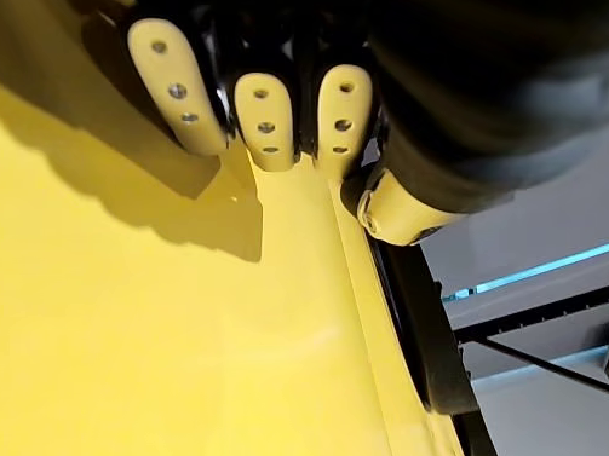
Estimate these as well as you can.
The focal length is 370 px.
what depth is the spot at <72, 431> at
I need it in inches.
2.0
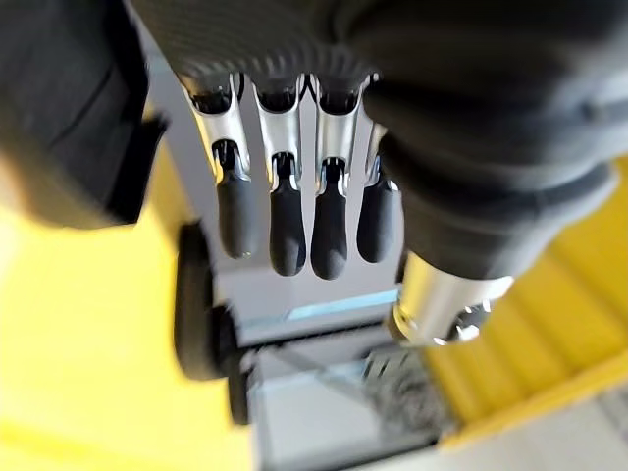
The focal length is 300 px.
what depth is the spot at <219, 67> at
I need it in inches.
3.2
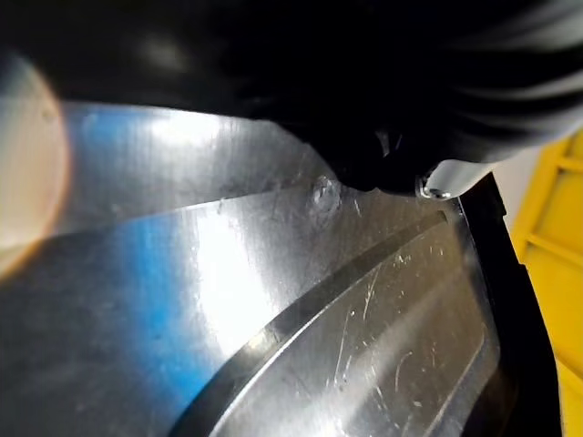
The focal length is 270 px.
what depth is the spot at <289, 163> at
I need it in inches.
3.3
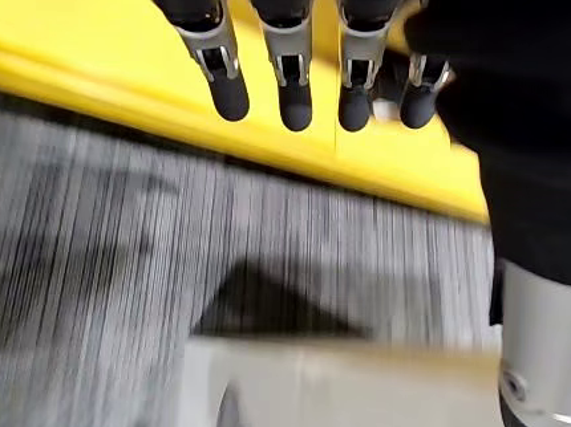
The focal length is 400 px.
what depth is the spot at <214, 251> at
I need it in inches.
25.1
